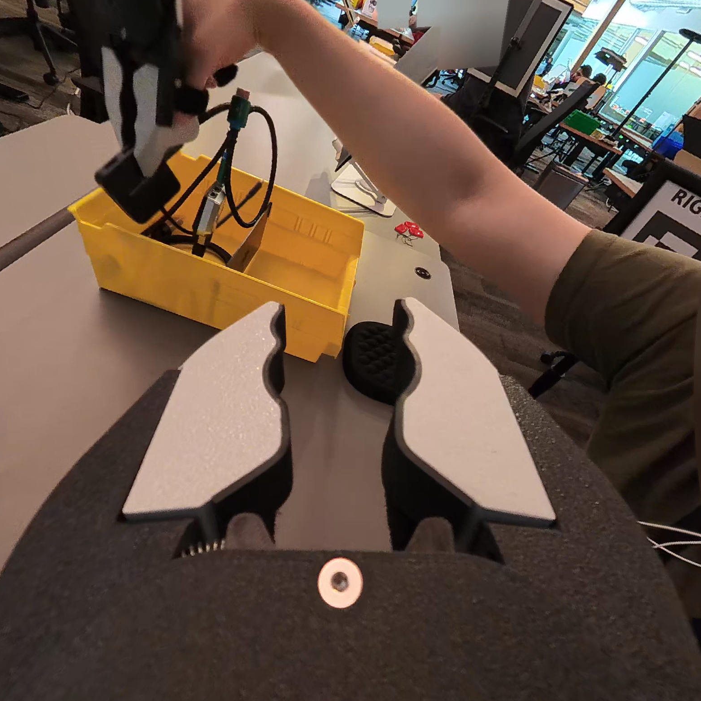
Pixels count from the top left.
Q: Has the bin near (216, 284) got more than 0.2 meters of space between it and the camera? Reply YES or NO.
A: YES
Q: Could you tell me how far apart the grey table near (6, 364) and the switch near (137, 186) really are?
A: about 0.198 meters
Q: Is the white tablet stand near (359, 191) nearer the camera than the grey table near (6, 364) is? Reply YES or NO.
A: NO
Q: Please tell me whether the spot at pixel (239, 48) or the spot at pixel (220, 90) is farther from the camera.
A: the spot at pixel (220, 90)
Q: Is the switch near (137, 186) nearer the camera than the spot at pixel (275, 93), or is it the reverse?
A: the switch near (137, 186)
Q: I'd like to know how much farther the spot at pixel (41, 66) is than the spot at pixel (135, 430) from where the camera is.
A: about 1.959 meters
